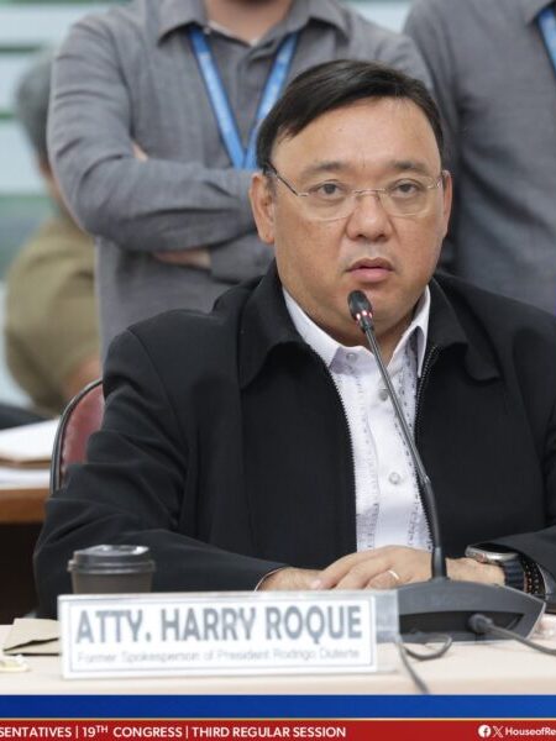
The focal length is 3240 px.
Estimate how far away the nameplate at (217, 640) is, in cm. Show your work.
Opposite edges: (59, 636), (376, 632)
Real size ≈ 32.7 cm
Apparent size = √((376 - 59)² + (636 - 632)²) = 317 px
Distance = focal length · real size / apparent size = 3240 · 32.7 / 317 = 334.2 cm
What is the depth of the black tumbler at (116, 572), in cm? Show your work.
Opposite edges: (68, 570), (155, 568)
Real size ≈ 10.2 cm
Apparent size = √((155 - 68)² + (570 - 568)²) = 87 px
Distance = focal length · real size / apparent size = 3240 · 10.2 / 87 = 379.9 cm
